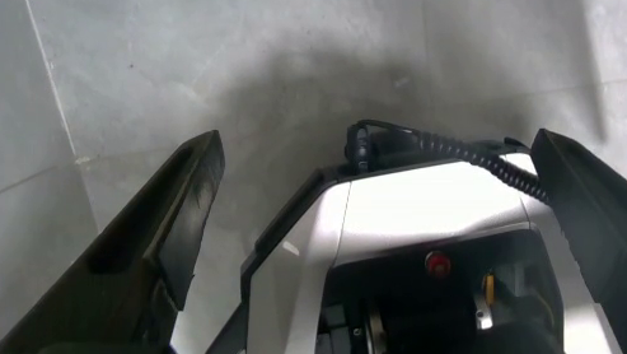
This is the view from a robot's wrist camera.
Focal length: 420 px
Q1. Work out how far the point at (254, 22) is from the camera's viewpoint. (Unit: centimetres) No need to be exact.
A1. approximately 58 centimetres

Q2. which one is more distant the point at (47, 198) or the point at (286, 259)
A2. the point at (47, 198)

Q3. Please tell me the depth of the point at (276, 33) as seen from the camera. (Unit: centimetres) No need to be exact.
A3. approximately 59 centimetres

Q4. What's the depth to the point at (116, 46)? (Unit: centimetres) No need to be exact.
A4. approximately 59 centimetres

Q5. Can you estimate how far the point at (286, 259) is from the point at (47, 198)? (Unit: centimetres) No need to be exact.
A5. approximately 36 centimetres

